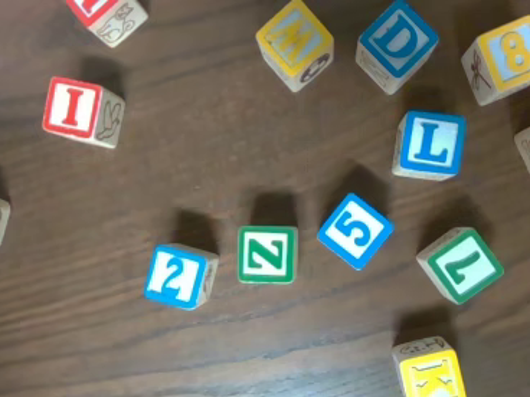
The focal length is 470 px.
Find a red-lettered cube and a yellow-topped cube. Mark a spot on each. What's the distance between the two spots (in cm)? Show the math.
Red-lettered cube: pixel (84, 112), depth ≈ 25.2 cm
Yellow-topped cube: pixel (427, 357), depth ≈ 24.6 cm
Gap in the image plane ≈ 22.6 cm
Depth gap = 25.2 - 24.6 = 0.6 cm
Distance = √(gap in the image plane² + depth gap²) = √(22.6² + 0.6²) = 22.6 cm
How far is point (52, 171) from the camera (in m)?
0.286
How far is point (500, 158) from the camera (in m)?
0.269
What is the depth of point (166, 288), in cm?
25.4
